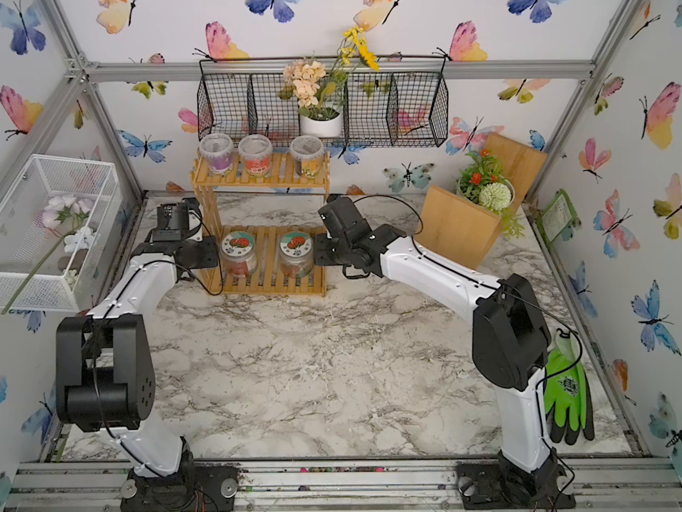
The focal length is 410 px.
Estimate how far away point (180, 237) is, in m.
0.732
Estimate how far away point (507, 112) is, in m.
1.049
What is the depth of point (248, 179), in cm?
87.9
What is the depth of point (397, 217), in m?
1.182
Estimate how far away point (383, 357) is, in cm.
91.8
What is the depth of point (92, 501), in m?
0.746
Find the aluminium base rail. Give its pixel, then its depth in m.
(620, 488), 0.764 m
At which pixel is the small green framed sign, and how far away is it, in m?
(561, 212), 1.121 m
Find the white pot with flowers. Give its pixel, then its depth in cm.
(317, 86), 83.7 cm
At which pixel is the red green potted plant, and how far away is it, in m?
(483, 183), 0.939 m
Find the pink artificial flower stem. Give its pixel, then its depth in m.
(62, 213), 0.756 m
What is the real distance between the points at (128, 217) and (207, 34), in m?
0.597
